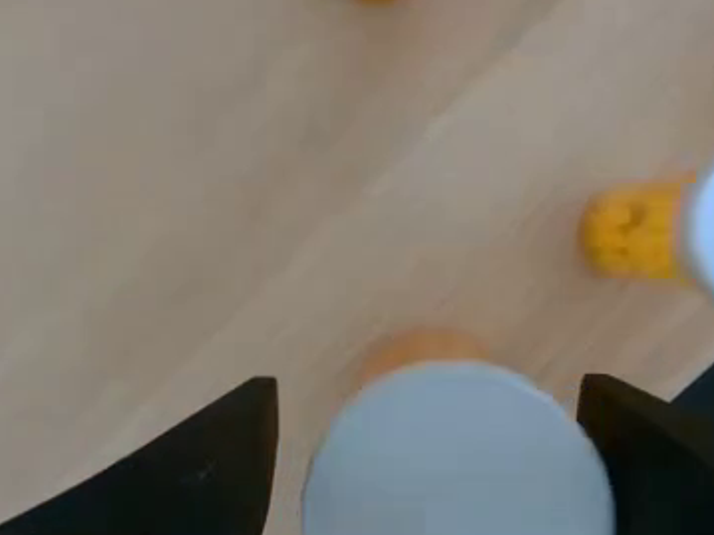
Find which of the point at [458, 277] and the round white cap at pixel [460, 496] lies farther from the camera. Format: JSON Answer: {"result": "point at [458, 277]"}
If you stretched a string from the point at [64, 156] straight to the round white cap at pixel [460, 496], how long would it be (centimeters)? Format: JSON Answer: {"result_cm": 12.5}
Which is more close to camera, the point at [64, 156] or the point at [313, 534]? Format: JSON Answer: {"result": "point at [313, 534]"}
